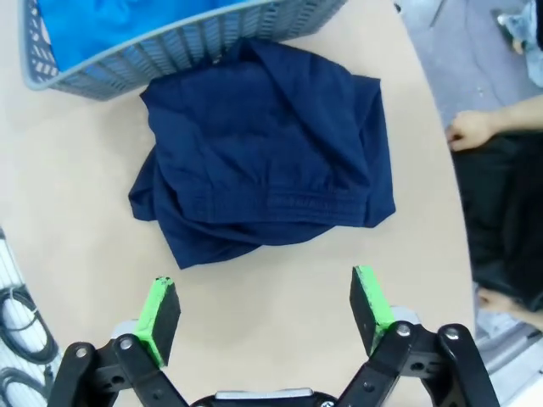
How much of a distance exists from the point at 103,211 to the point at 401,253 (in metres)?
0.362

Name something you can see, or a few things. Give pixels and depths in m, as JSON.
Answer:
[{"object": "navy garment", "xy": [263, 170], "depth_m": 0.288}]

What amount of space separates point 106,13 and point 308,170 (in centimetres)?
25.4

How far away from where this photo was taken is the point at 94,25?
0.725 ft

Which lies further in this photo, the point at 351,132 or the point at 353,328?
the point at 353,328

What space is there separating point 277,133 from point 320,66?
0.266ft

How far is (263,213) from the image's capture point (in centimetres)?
28.6

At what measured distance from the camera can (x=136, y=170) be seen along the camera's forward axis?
31.7 cm

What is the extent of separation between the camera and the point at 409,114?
1.118 ft

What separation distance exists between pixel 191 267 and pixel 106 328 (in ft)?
0.487

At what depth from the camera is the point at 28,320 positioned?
0.456 m

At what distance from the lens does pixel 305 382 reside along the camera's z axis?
0.379 meters

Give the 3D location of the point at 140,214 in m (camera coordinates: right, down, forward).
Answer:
(-0.140, 0.004, 0.313)

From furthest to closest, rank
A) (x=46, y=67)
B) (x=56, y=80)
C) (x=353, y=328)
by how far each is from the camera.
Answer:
(x=353, y=328) > (x=46, y=67) > (x=56, y=80)

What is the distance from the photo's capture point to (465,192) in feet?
1.689

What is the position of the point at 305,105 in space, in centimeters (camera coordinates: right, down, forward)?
(3.3, -10.0, 28.0)

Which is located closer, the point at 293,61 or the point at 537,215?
the point at 293,61

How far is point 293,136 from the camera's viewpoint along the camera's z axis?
0.947ft
